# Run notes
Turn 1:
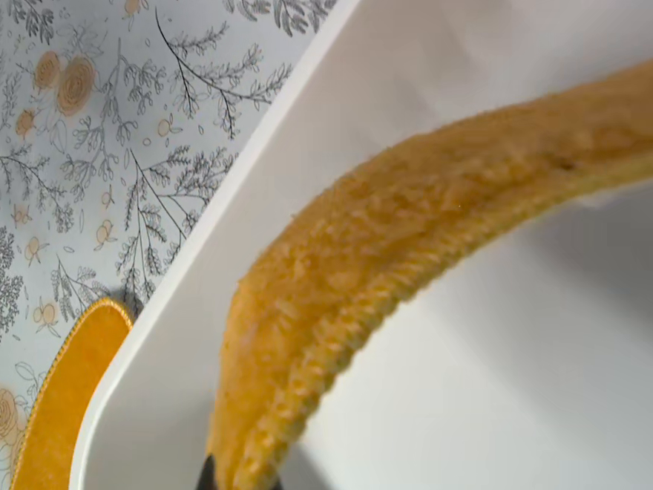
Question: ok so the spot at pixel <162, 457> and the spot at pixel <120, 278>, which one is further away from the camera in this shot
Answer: The spot at pixel <120, 278>

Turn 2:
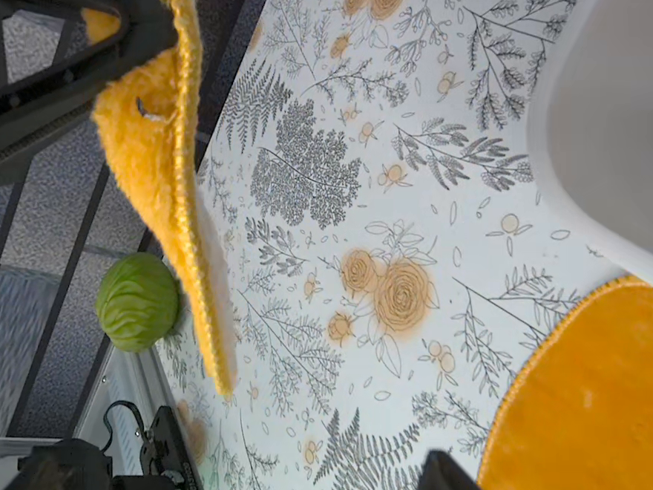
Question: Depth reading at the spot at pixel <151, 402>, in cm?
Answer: 55.5 centimetres

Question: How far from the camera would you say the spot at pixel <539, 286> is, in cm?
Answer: 26.2 centimetres

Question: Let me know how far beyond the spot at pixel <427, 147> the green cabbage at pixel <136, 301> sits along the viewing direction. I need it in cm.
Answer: 16.9 centimetres

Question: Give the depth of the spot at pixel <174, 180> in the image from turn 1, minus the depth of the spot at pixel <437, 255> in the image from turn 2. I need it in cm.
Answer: -4.9 centimetres

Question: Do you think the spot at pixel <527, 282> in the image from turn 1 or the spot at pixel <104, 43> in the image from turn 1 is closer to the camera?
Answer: The spot at pixel <527, 282> in the image from turn 1

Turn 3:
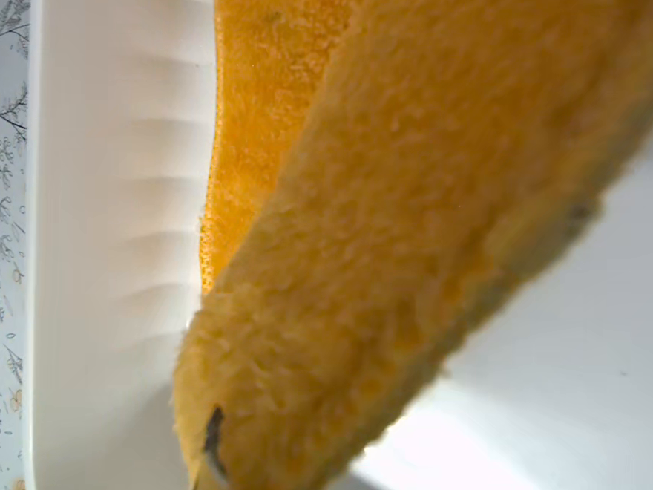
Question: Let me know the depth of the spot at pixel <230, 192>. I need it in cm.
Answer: 18.8 centimetres

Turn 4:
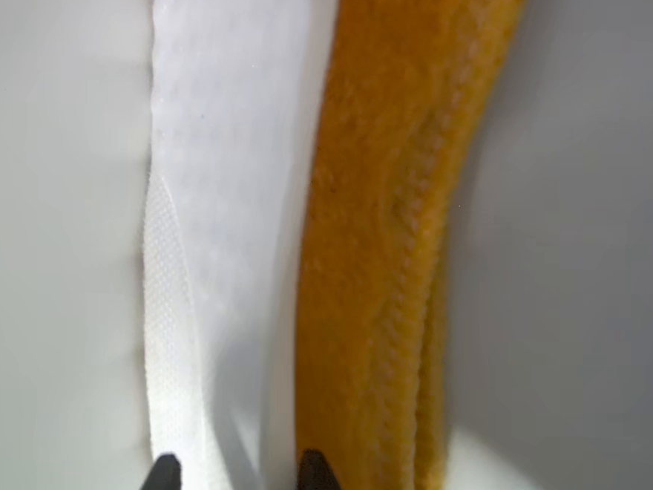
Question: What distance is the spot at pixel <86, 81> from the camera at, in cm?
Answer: 10.1 centimetres

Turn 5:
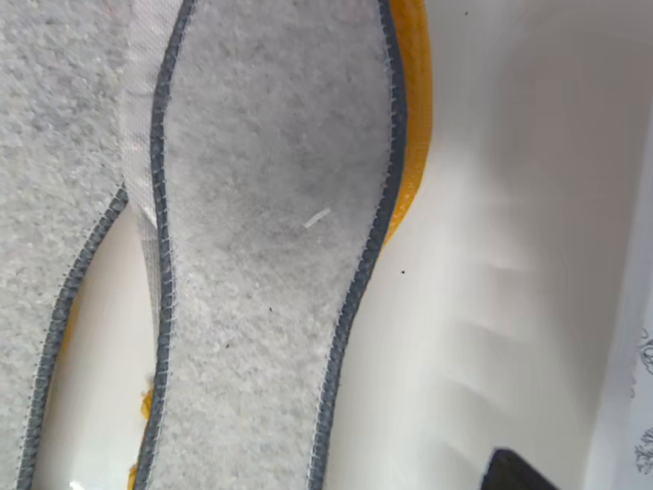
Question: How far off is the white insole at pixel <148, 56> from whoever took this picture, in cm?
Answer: 16.4 centimetres

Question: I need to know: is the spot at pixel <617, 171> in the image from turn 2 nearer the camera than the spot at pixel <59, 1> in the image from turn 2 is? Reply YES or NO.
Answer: NO

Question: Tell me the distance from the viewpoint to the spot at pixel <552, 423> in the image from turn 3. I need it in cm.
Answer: 16.4 centimetres

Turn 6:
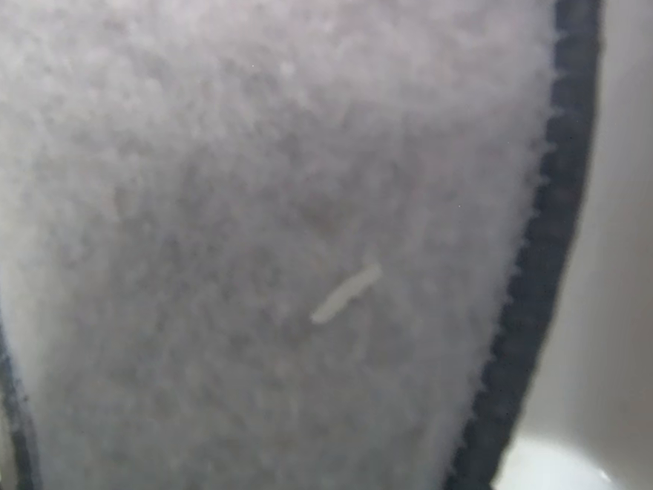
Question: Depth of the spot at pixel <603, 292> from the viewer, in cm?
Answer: 12.0 centimetres

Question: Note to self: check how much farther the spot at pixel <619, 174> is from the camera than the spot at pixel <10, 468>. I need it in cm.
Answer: 5.0 centimetres

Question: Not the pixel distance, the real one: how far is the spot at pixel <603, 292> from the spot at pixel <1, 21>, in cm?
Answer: 12.3 centimetres

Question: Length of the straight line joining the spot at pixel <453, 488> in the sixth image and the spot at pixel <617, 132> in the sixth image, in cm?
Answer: 7.8 centimetres

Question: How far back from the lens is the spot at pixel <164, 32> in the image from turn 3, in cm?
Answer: 17.1 centimetres

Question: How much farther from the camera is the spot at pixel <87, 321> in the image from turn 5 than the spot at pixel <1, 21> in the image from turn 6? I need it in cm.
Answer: 14.3 centimetres

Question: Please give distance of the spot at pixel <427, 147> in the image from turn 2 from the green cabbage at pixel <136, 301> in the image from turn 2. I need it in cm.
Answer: 32.9 centimetres

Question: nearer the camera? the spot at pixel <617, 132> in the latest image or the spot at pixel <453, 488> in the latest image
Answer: The spot at pixel <453, 488> in the latest image

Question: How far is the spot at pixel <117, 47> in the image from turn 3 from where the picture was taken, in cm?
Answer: 15.8 centimetres

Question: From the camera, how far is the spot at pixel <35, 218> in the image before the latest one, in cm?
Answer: 16.3 centimetres

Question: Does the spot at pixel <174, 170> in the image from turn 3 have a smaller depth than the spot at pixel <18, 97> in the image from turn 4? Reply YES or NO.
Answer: NO

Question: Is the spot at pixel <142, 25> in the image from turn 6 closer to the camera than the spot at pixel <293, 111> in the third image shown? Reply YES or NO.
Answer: YES

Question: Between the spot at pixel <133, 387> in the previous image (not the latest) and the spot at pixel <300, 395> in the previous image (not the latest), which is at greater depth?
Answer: The spot at pixel <133, 387> in the previous image (not the latest)

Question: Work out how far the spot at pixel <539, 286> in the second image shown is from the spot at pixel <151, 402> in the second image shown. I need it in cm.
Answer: 44.4 centimetres

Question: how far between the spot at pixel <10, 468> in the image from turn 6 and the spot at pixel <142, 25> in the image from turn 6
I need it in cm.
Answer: 6.0 centimetres

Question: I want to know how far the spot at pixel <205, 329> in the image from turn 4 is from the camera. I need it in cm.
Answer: 10.0 centimetres

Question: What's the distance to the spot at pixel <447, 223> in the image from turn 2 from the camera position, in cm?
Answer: 30.5 centimetres

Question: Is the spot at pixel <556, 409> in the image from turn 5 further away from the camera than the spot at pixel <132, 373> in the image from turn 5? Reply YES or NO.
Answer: NO

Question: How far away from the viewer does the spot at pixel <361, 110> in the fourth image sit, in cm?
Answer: 9.1 centimetres

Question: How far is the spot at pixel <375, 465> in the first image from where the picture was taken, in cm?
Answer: 19.5 centimetres

